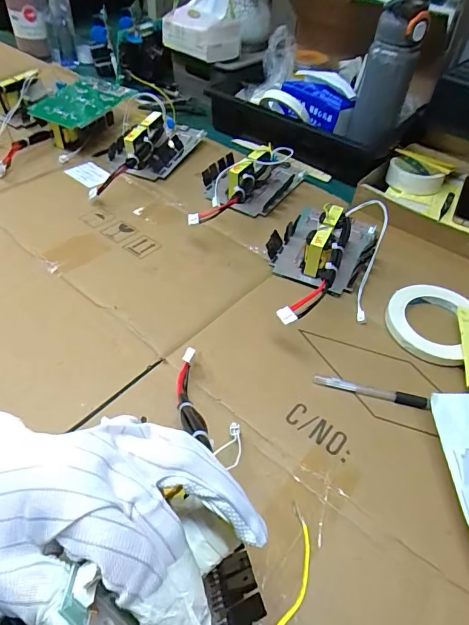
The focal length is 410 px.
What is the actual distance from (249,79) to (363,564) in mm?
929

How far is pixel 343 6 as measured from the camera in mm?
785

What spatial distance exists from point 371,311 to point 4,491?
0.421 m

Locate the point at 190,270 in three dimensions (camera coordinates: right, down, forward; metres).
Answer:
(-0.056, -0.054, 0.526)

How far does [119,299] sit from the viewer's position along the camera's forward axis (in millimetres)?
479

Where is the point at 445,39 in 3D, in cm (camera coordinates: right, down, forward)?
(39.4, -51.0, 77.3)

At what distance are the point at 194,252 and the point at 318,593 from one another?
39.8 centimetres

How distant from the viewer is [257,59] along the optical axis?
0.938 metres

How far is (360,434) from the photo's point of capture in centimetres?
38.0

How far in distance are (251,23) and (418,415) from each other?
935mm

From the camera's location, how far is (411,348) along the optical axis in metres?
0.453

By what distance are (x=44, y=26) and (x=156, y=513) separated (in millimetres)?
1238

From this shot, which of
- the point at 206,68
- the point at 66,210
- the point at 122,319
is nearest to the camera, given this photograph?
the point at 122,319

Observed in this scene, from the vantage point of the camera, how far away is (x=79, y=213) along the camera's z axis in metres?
0.599

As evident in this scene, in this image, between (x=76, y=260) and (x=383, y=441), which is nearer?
(x=383, y=441)

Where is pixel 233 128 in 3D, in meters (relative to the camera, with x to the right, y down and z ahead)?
(-0.002, -0.355, 0.803)

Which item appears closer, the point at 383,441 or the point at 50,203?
the point at 383,441

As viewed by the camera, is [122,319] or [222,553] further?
[122,319]

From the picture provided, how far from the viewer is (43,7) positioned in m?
1.005

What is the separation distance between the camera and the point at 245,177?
1.935ft

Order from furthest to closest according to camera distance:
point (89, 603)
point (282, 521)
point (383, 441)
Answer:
point (383, 441) > point (282, 521) > point (89, 603)

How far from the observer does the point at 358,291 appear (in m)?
0.509

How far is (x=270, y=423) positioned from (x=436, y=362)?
20.4 centimetres
